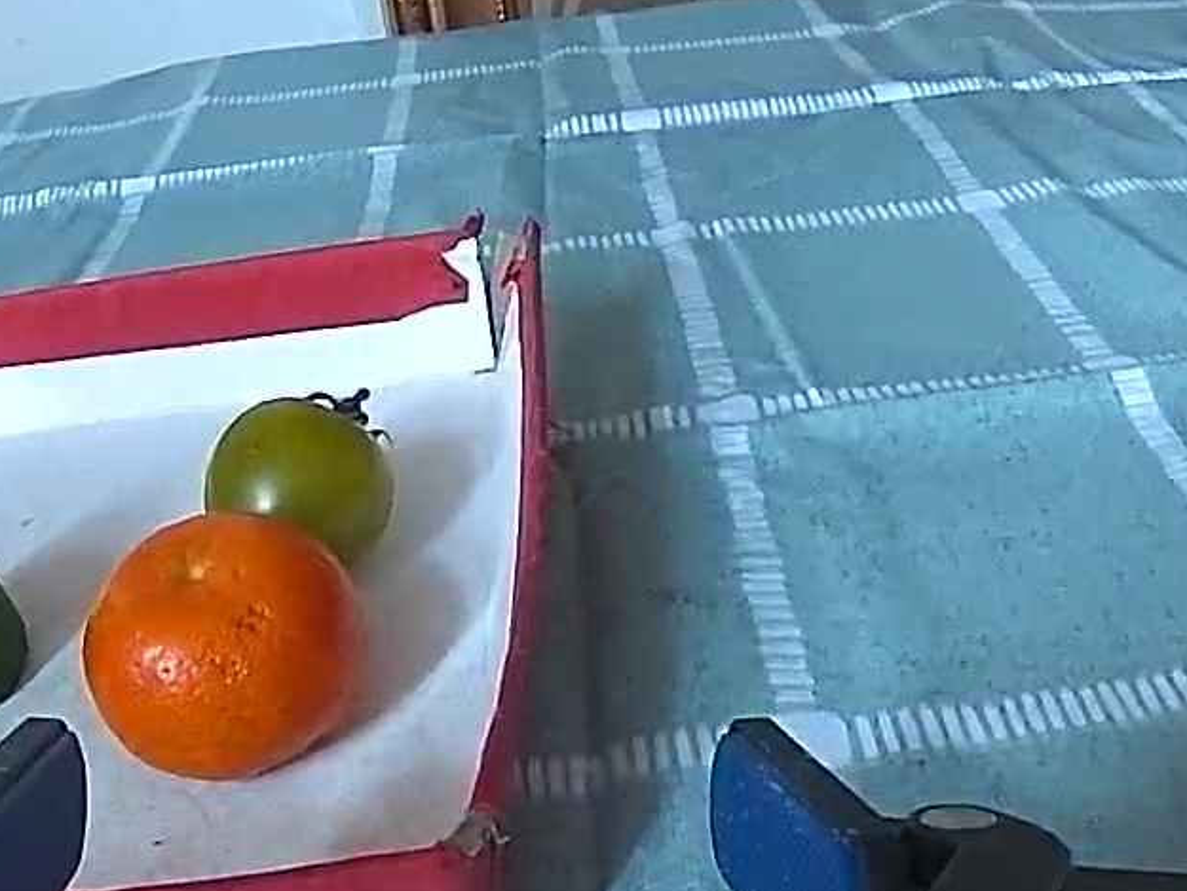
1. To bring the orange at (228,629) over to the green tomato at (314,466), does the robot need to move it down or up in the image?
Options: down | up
up
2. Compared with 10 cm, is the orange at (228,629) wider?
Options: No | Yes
No
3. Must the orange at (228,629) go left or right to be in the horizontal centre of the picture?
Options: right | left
right
